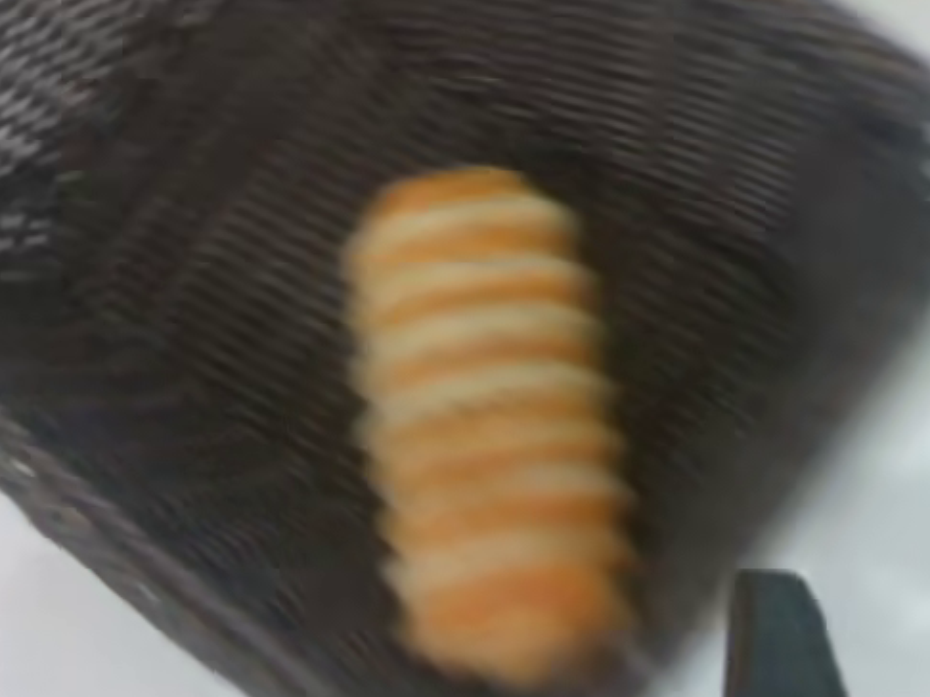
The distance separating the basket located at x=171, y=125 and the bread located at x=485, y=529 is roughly 202 millimetres.
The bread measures 67 millimetres across.
